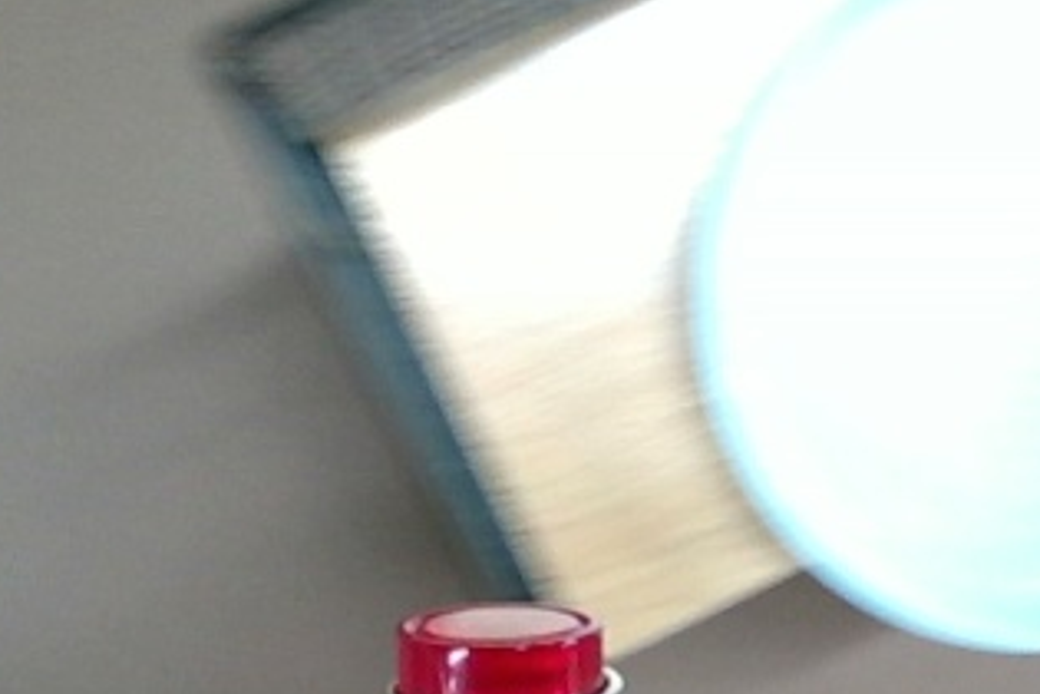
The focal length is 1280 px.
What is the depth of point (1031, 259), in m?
0.331
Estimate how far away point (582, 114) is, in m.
0.316
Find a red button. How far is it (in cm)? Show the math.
Pixel: (493, 662)
Edge pixels: (397, 659), (602, 659)
Apparent span = 602 - 397 = 205 px
True span ≈ 2.3 cm
Depth = focal length · true span / apparent span = 1280 · 2.3 / 205 = 14.4 cm
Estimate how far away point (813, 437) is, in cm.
33.0
